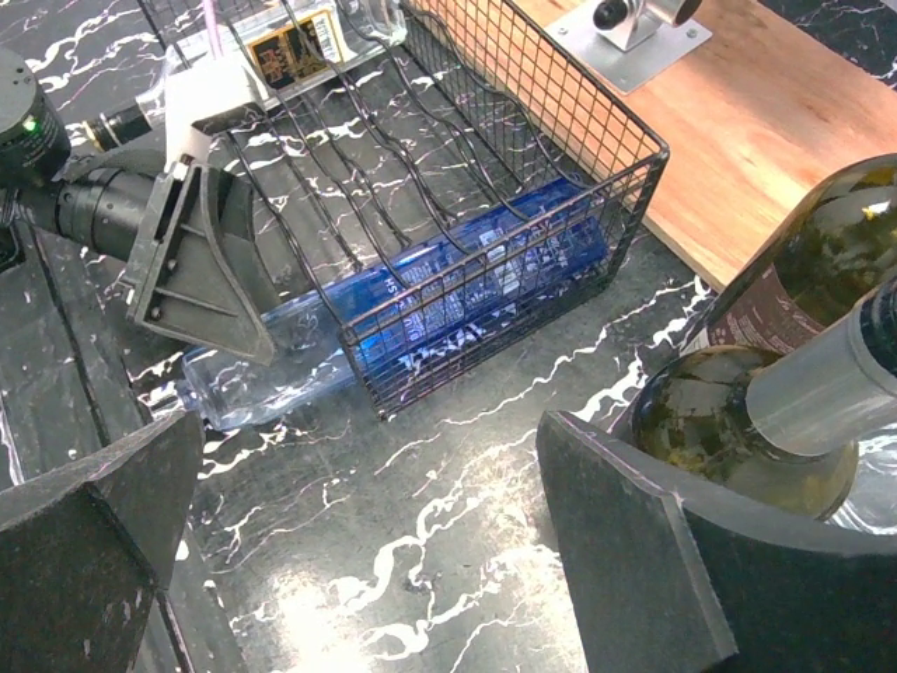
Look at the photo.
Measured sideways from the fingers, the position of the bottle seen at x=753, y=417 is 116 millimeters right.
Compared with the jaws, the rack seen at x=460, y=115 is off to the right.
The remaining forward travel before the fingers are even with the rack seen at x=460, y=115 is 406 millimeters.
